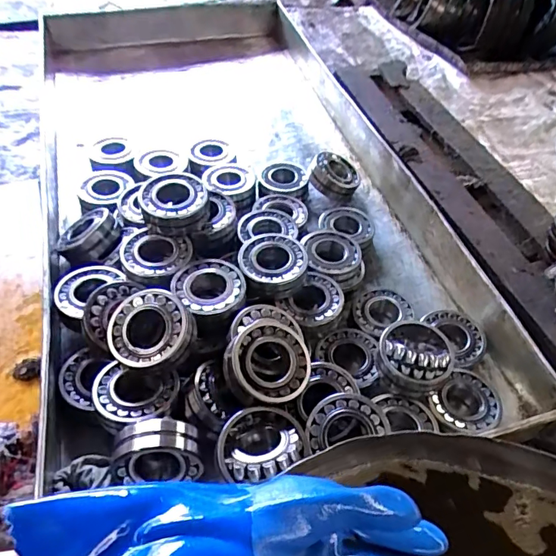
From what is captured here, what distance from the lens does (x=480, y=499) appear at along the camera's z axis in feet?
1.500

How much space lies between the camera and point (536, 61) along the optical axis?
1.486m

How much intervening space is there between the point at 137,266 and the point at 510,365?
24.43 inches

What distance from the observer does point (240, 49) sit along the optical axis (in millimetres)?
1559

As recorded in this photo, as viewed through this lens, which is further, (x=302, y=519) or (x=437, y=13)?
(x=437, y=13)

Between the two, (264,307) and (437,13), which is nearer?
(264,307)

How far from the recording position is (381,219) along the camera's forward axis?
96.1 centimetres

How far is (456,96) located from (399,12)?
0.344 m

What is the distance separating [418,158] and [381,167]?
0.179 meters

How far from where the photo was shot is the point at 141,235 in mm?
795

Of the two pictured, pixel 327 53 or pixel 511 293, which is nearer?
pixel 511 293

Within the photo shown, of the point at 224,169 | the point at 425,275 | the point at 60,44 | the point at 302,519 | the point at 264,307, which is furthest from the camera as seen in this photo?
the point at 60,44

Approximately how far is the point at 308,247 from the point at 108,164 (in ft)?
1.954

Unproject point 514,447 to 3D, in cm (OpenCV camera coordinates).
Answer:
(22.9, 16.5, 43.0)

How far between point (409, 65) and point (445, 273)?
937 millimetres

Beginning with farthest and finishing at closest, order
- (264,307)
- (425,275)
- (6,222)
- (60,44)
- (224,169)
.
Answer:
(60,44) → (6,222) → (224,169) → (425,275) → (264,307)

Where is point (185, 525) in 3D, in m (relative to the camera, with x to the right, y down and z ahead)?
(-0.044, 0.118, 0.217)

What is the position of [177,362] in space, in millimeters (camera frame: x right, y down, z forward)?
(-139, 118, 644)

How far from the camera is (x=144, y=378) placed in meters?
0.656

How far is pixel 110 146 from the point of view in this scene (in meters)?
1.195

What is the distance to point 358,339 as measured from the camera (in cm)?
73.8

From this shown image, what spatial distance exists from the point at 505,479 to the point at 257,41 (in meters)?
1.386

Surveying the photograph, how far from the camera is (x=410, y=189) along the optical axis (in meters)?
0.884
